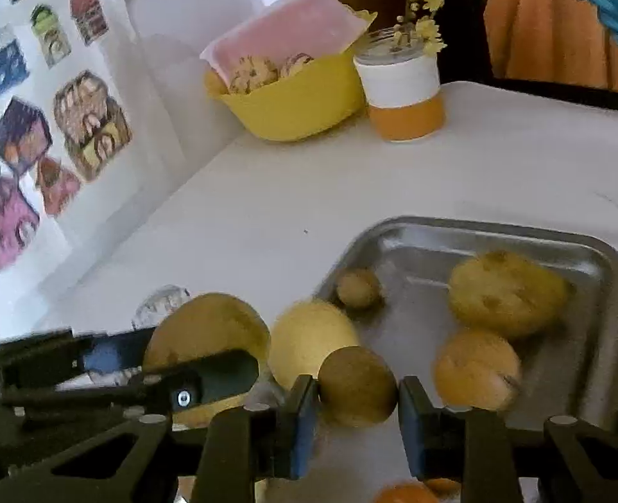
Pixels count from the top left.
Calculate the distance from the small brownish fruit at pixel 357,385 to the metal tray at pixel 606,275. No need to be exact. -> 22 cm
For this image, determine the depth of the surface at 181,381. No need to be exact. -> 17 cm
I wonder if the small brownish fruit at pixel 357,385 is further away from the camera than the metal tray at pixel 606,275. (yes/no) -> no
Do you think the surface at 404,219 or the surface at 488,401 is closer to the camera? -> the surface at 488,401
